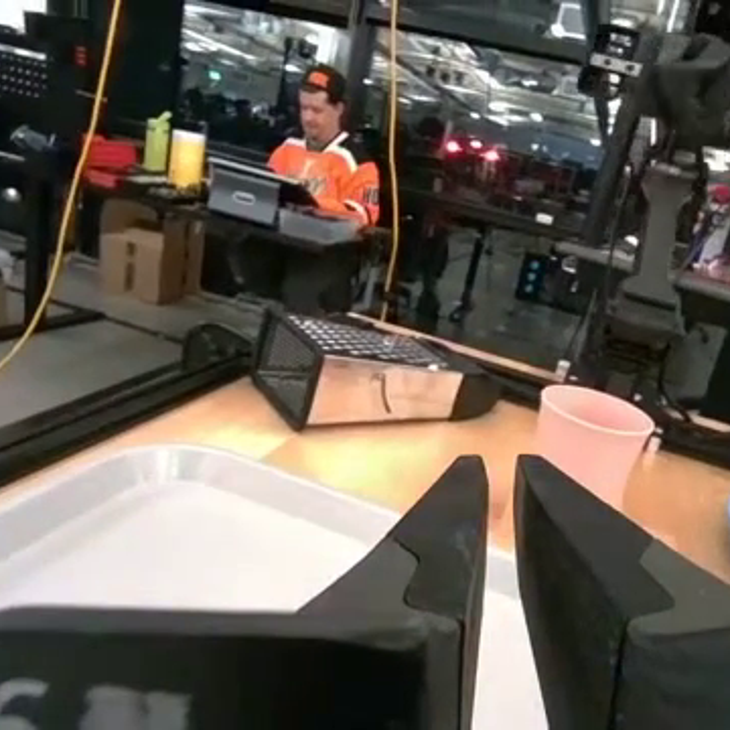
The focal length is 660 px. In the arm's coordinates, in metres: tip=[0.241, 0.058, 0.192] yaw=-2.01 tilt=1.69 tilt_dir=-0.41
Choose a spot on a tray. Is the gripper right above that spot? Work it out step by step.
Tray: at (173, 526)
Going straight down, the gripper lands: below the picture
Gap right in the picture ≈ -0.133 m
Gap up in the picture ≈ 0.262 m
Picture right, in the arm's axes = (cos(yaw), sin(yaw)) = (cos(-2.01), sin(-2.01)) = (-0.425, -0.905)
Picture up, in the arm's axes = (-sin(yaw), cos(yaw)) = (0.905, -0.425)
Move = gap right × picture right + gap up × picture up = -0.133 × (-0.425, -0.905) + 0.262 × (0.905, -0.425) = (0.294, 0.009) m
Goal = tip + move = (0.241, 0.058) + (0.294, 0.009) = (0.535, 0.067) m
Distance to move = √(0.294² + 0.009²) = 0.294 m
Lined up (within 0.02 m)? 0.294 ≥ 0.02, so no
